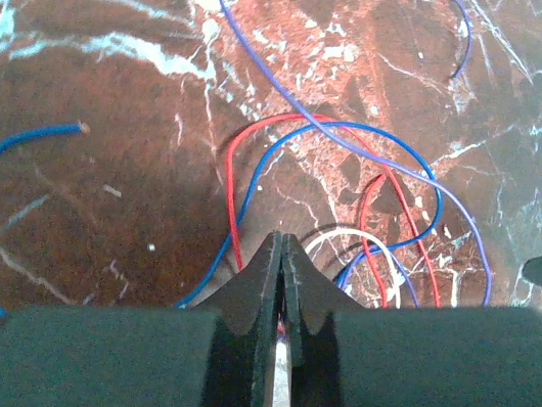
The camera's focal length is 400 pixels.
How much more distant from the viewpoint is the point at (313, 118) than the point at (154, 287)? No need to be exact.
Roughly 4 cm

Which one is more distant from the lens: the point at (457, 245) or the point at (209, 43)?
The point at (457, 245)

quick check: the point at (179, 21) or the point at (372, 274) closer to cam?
The point at (179, 21)

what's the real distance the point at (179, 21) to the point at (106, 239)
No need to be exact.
Roughly 8 cm

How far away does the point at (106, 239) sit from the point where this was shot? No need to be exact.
Roughly 13 cm

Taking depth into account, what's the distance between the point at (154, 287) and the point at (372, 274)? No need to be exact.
Roughly 11 cm

